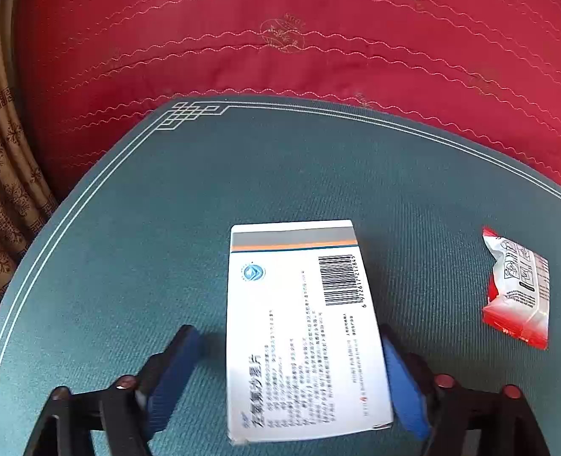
[INFO] sensor-to-teal table mat at pixel (157, 235) distance: 162mm.
[INFO] viewer distance to the white medicine box at pixel (302, 333): 97mm.
[INFO] the spot at pixel (141, 227) to the teal table mat at pixel (157, 235) dist: 18mm.
[INFO] the spot at pixel (141, 227) z-depth: 167mm.
[INFO] closest between the spot at pixel (195, 112) and the spot at pixel (156, 204): The spot at pixel (156, 204).
[INFO] the spot at pixel (119, 177) vs the spot at pixel (321, 47) farther: The spot at pixel (321, 47).
[INFO] camera range to the spot at pixel (205, 443): 84mm.
